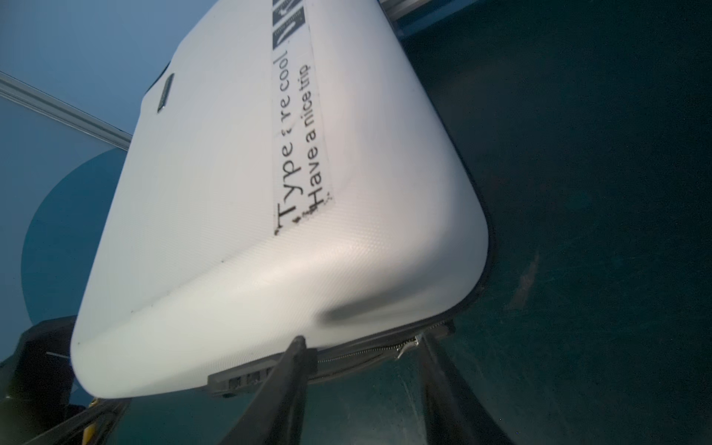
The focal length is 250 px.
Pixel (362, 92) sits 112 millimetres from the camera.
As far as I can tell, pixel (181, 343) is 132 millimetres from the camera.
The depth of pixel (587, 354) is 193 millimetres.
